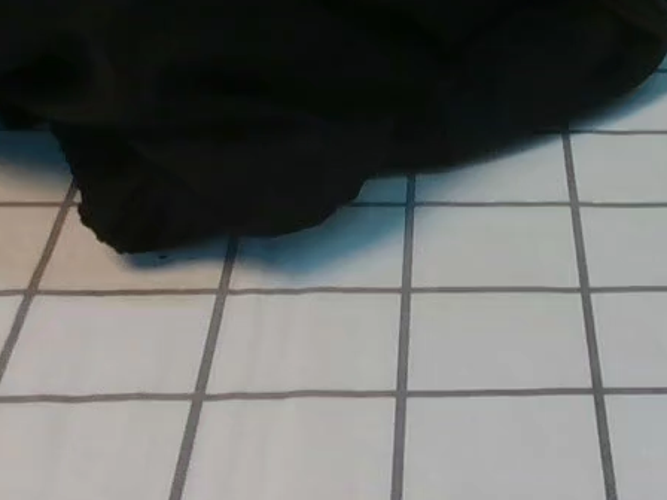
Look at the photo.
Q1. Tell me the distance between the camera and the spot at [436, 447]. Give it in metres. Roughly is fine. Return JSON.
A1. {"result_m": 0.31}

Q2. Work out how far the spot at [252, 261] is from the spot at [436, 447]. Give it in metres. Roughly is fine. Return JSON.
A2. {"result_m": 0.09}

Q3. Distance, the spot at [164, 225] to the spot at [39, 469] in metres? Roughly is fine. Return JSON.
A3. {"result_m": 0.07}

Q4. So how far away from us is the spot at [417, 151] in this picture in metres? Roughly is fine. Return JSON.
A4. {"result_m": 0.39}

